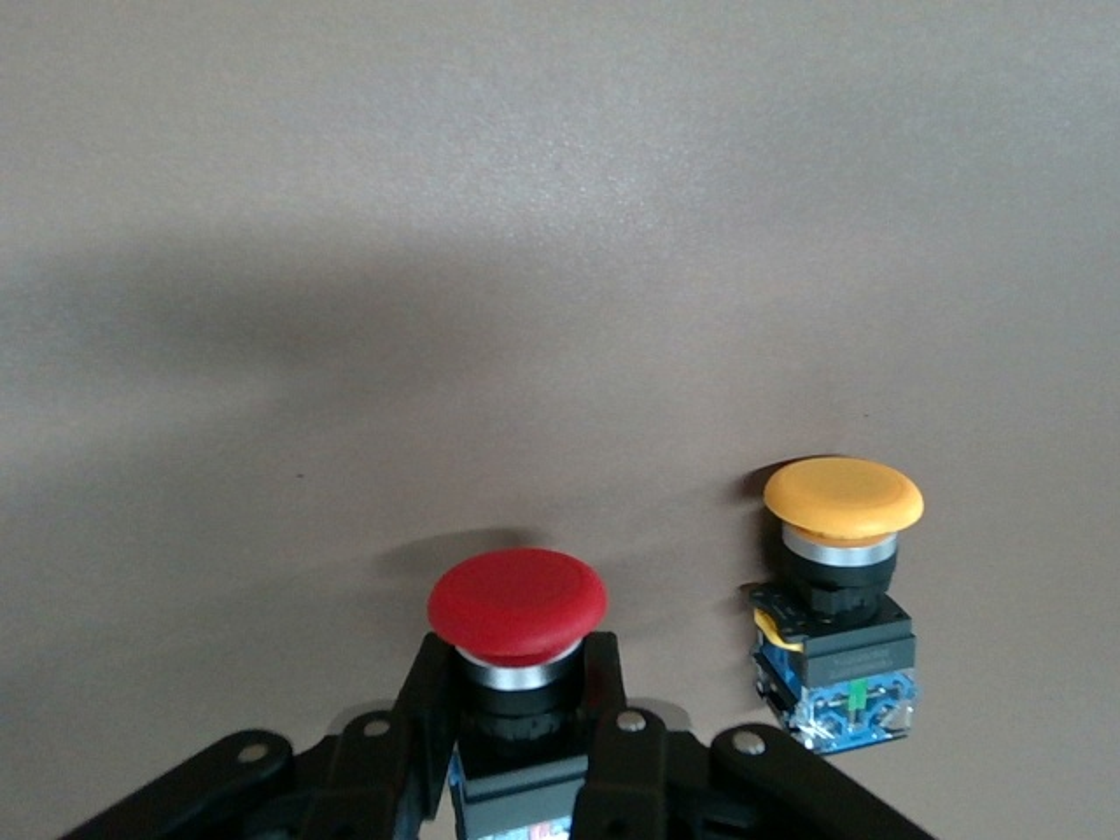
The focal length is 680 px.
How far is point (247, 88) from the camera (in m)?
0.146
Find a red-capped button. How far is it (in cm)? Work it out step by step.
Location: (515, 608)
Edges: (429, 607), (606, 607)
Size in pixels = 606 - 429 = 177 px
Real size ≈ 3.8 cm
Distance = focal length · real size / size in pixels = 680 · 3.8 / 177 = 14.6 cm
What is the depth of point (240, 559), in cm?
17.1
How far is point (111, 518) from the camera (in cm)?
16.2
